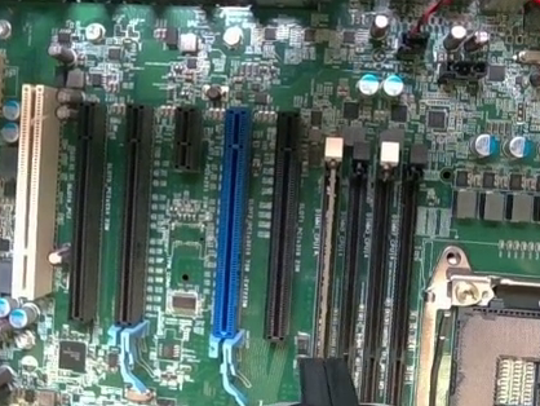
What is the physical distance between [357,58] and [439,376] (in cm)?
13.1

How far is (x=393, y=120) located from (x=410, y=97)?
1.1 cm

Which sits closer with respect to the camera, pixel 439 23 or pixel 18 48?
pixel 439 23

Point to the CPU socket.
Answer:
(518, 348)

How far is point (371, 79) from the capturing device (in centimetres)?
19.3

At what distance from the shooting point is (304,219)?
0.674 ft

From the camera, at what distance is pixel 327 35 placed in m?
0.20

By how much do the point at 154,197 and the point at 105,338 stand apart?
2.52 inches

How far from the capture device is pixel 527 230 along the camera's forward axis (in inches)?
7.70

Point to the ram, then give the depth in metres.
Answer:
(327, 257), 0.201 metres

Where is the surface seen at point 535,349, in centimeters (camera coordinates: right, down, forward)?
(10.4, 5.7, 19.6)

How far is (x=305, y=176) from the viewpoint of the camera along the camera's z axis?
0.20 meters

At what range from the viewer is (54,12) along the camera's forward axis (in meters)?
0.21

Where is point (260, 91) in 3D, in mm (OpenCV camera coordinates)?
(-4, -46, 206)

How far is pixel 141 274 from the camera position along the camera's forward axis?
0.700 ft

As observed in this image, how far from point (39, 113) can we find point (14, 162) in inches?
1.10

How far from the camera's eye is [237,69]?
20.6 centimetres
